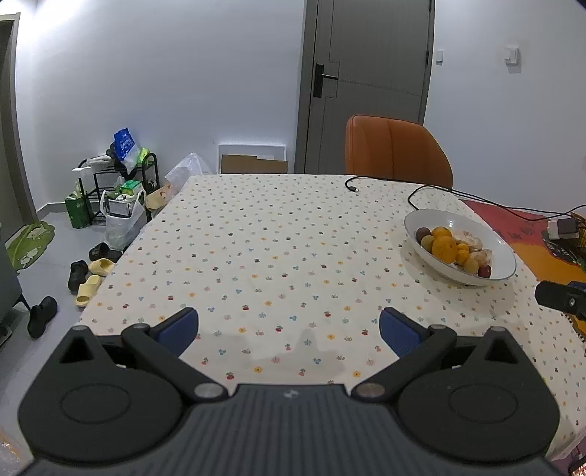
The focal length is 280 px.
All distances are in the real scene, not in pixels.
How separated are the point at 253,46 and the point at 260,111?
0.46 meters

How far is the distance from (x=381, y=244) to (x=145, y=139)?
192.0 cm

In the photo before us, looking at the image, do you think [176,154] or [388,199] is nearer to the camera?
[388,199]

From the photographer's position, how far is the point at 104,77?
143.5cm

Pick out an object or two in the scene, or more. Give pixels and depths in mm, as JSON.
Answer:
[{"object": "bowl", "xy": [490, 234], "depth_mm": 423}]

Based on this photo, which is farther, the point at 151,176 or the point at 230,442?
the point at 151,176

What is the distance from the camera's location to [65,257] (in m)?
1.47

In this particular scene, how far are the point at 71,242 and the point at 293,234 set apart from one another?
2062mm

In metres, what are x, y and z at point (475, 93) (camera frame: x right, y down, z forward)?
(0.995, -0.793, 1.113)

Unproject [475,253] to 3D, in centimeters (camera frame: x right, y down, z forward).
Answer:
(30.3, 2.4, 38.7)

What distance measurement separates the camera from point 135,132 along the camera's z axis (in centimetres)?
168.9

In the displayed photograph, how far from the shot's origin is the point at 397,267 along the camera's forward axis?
38.2 cm

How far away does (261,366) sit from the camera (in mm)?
236

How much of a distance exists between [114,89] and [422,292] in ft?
7.26

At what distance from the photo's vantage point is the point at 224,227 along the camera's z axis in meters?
0.45

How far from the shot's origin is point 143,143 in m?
1.73

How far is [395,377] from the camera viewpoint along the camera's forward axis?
0.07 meters

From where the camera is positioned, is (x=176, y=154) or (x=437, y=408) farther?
(x=176, y=154)
